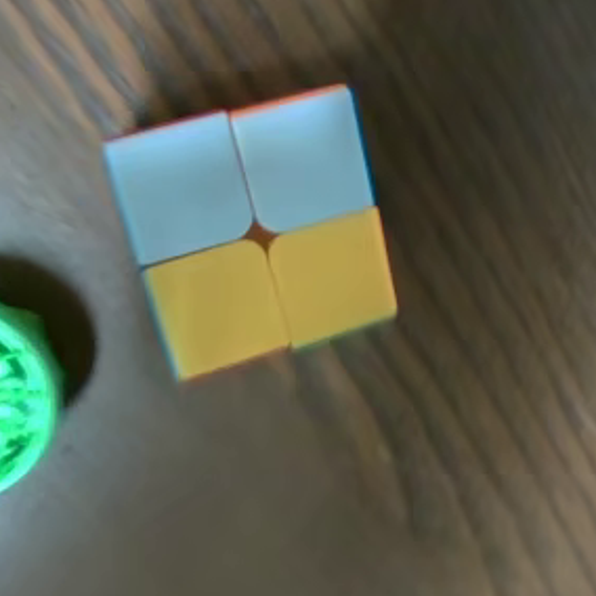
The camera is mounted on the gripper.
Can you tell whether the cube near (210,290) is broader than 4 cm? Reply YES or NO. NO
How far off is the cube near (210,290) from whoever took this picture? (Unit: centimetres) The scene depth at the cube near (210,290) is 13.4 cm.
